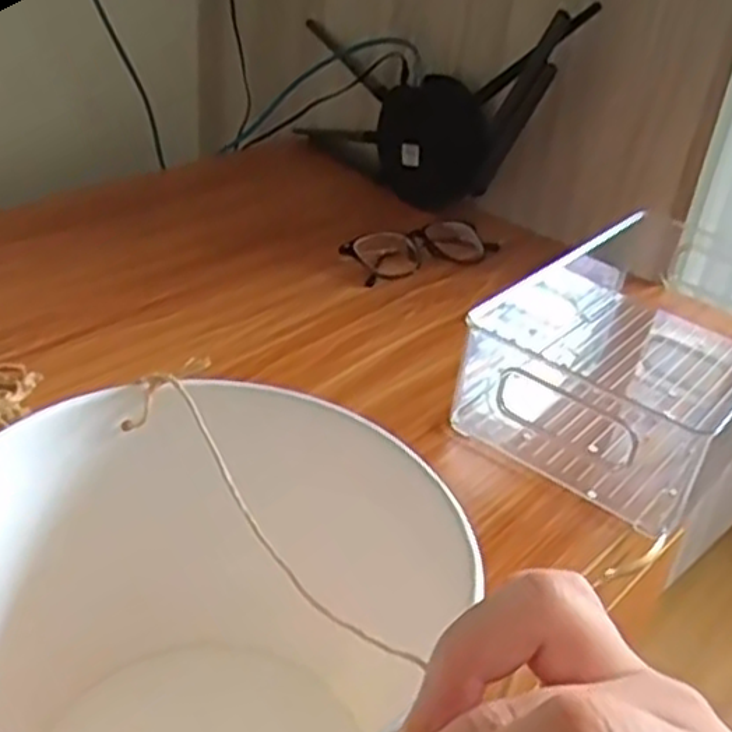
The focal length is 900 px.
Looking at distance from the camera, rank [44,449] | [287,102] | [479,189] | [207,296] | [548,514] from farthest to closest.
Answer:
[287,102], [479,189], [207,296], [548,514], [44,449]

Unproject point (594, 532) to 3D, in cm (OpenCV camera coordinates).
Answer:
(12.4, 9.1, 48.6)

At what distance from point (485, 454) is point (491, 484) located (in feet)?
0.078

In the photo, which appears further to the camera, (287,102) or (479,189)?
(287,102)

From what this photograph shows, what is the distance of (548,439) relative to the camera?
0.513 meters

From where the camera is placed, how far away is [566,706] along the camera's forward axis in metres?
0.171

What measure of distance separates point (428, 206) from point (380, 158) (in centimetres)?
6.9

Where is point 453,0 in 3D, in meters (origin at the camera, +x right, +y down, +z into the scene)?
(0.076, -0.318, 0.783)

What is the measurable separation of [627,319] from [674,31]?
0.709 ft

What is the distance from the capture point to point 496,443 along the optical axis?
53.9 centimetres

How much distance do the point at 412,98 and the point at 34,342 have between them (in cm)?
40.1

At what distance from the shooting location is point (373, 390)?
1.883 ft

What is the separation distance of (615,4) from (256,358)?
0.390 meters

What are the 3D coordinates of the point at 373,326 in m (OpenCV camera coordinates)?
(0.005, -0.028, 0.637)

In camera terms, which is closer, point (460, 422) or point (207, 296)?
point (460, 422)

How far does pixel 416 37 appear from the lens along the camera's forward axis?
2.695 feet

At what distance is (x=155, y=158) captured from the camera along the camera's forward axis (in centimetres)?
90.0

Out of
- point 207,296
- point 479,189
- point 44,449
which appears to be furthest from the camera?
point 479,189

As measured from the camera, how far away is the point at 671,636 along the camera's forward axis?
1.411 m

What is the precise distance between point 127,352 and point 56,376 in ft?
0.162

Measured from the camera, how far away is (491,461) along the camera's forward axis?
528 mm

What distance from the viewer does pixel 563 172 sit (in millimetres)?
774

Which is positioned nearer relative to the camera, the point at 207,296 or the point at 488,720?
the point at 488,720
